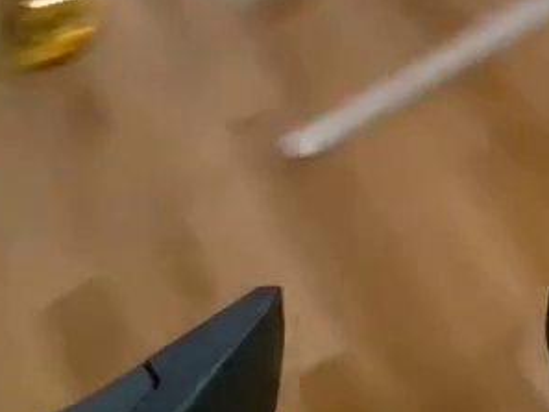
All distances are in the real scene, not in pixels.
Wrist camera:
Can you estimate how far point [542, 67] is from point [317, 324]? A rough figure will do. Tell me briefly.
=> Close to 196mm.
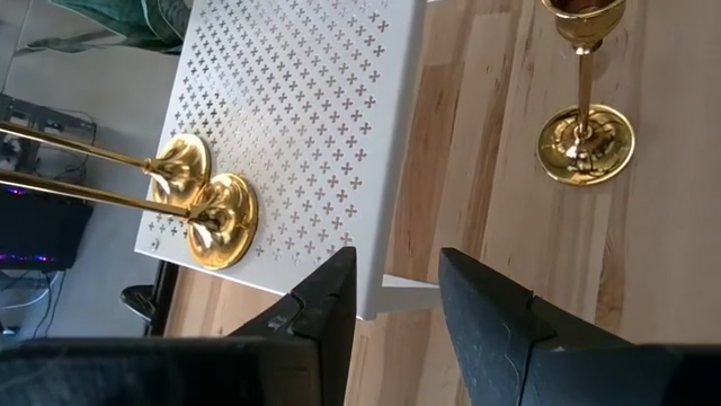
Can you estimate how far point [489, 384] is from point [67, 50]? A rough figure will do. Tell me briefly.
=> Close to 3983mm.
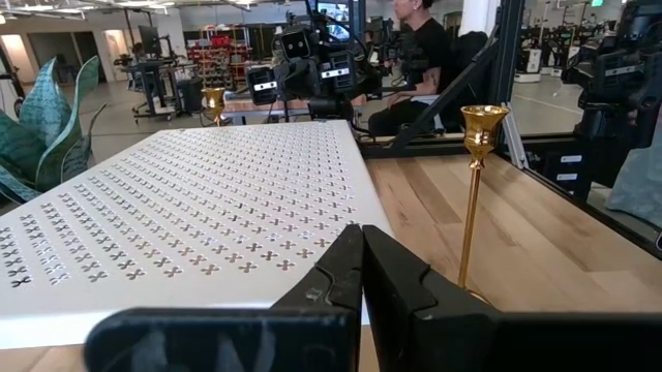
Can you estimate how far point [260, 158] is from point [358, 160]? A rough figure will do. Tell me briefly.
=> Close to 87mm.
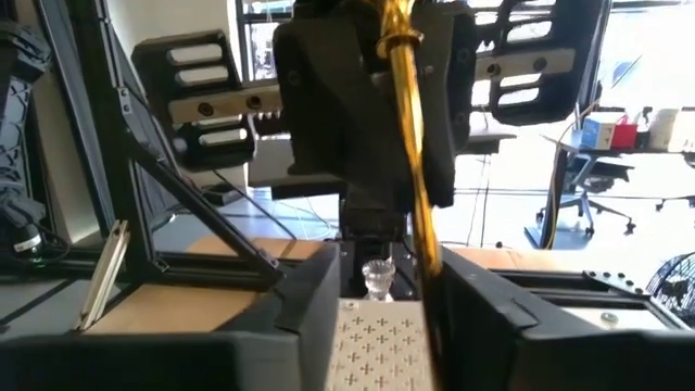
Can you estimate how far point [541, 109] is from point [418, 177]? A rough figure will do. Tell me briefly.
=> Close to 110mm.
